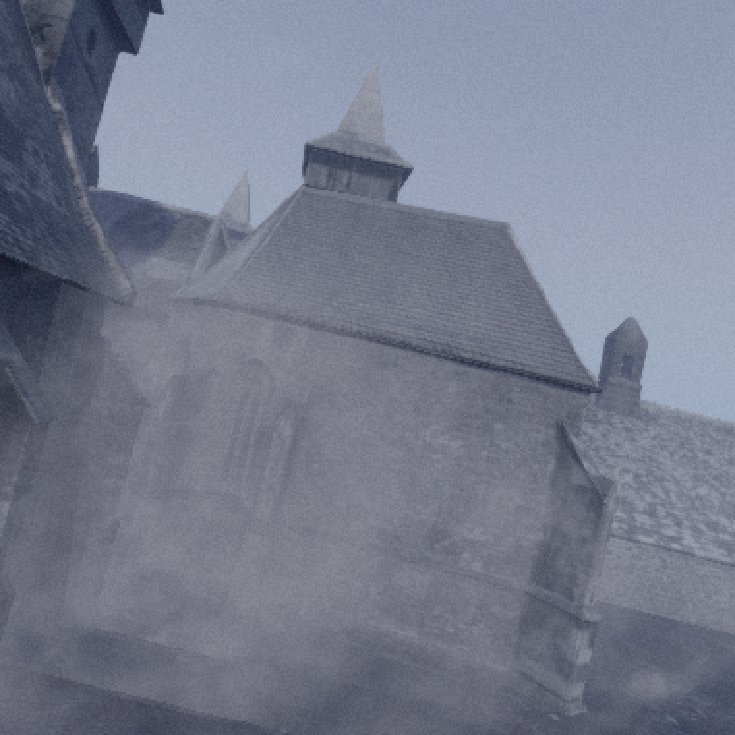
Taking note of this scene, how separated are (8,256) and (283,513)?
10697 mm

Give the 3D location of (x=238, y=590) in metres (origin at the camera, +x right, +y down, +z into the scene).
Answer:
(-3.19, 5.40, 15.16)

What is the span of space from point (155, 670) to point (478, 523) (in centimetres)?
826

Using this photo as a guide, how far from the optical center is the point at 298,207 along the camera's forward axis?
19.5 m

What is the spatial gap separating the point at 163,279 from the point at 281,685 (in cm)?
1462

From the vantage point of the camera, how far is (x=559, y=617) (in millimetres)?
15255

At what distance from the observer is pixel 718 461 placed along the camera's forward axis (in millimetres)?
32832

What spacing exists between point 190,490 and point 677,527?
22095 millimetres

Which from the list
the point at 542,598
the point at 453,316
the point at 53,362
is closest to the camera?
the point at 53,362

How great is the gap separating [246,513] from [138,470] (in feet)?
13.3

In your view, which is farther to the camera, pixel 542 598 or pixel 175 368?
pixel 175 368

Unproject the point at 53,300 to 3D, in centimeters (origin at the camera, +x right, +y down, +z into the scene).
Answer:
(-556, -118, 1032)

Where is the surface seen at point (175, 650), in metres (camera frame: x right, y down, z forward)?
(-4.11, 5.96, 13.10)

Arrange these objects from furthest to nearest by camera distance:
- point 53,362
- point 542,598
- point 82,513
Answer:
point 542,598, point 82,513, point 53,362

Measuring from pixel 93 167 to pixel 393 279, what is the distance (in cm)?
1579

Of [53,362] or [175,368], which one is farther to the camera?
[175,368]

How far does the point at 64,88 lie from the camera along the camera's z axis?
13.3 meters

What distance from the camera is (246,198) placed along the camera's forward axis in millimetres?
45606

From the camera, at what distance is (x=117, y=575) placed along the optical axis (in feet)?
50.5

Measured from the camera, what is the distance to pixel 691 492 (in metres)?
30.7

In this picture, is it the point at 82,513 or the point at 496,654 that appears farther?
the point at 496,654

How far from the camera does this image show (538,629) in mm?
15584

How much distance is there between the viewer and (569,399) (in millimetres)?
16202
